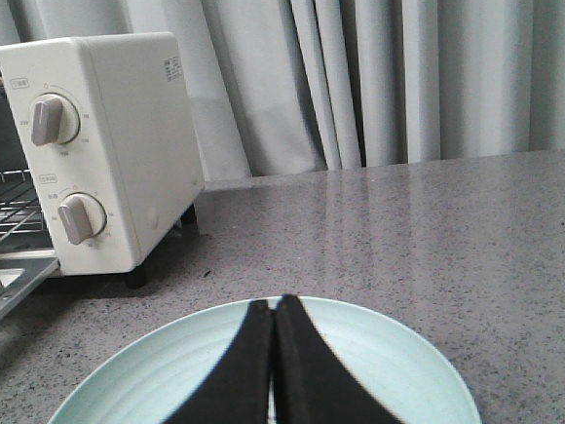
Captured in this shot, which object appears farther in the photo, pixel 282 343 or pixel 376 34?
pixel 376 34

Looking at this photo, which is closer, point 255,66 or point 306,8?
point 306,8

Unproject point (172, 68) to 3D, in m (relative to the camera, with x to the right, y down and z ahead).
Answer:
(-0.111, -0.145, 0.483)

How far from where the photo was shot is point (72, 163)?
1.163 ft

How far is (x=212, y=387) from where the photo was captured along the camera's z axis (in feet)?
0.250

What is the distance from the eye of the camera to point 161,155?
443 millimetres

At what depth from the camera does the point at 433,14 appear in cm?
61.9

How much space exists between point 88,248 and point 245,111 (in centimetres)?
38.9

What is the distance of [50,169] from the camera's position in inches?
14.10

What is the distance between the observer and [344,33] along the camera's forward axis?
65.3 centimetres

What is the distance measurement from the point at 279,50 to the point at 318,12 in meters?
0.073

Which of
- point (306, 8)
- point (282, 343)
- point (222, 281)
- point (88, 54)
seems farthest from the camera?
point (306, 8)

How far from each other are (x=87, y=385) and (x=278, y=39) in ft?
1.734

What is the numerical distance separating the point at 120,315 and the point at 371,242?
0.225m

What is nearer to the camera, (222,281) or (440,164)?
(222,281)

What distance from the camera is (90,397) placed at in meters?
0.259

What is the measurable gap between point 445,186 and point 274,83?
28.5 cm

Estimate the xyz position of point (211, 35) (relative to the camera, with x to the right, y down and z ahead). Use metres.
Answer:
(-0.099, -0.248, 0.668)

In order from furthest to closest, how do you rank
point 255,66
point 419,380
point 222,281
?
point 255,66, point 222,281, point 419,380

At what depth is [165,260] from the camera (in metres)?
0.462

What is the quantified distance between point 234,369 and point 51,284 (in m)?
0.420

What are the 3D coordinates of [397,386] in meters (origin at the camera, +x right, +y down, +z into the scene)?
(0.060, 0.090, 0.250)

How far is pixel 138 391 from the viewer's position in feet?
0.905
